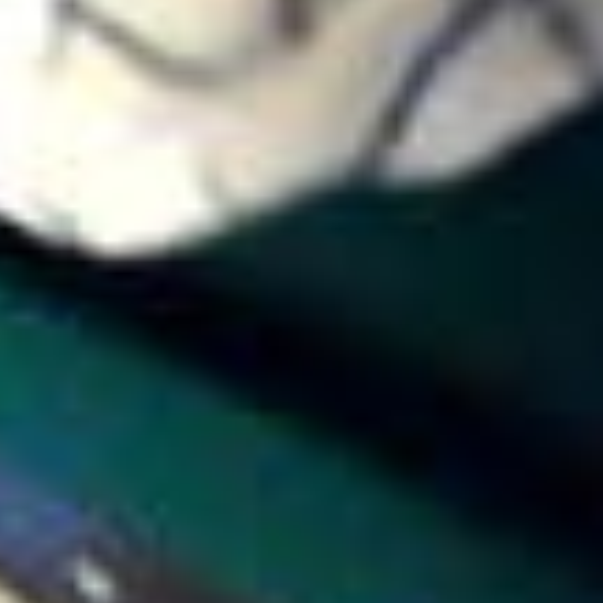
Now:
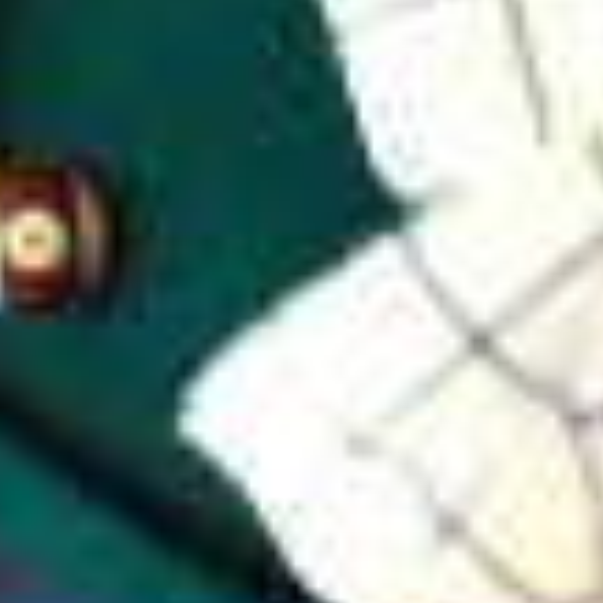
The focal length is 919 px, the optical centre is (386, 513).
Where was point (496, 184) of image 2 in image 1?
out of view
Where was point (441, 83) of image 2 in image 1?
out of view
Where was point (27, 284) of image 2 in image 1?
out of view
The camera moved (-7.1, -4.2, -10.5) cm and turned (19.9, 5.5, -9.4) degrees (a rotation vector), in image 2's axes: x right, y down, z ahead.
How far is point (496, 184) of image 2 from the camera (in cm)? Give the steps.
Match in image 1: out of view, so can't triangulate
Estimated depth ≈ 20.8 cm
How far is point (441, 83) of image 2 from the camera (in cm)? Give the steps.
Match in image 1: out of view, so can't triangulate
Estimated depth ≈ 21.3 cm
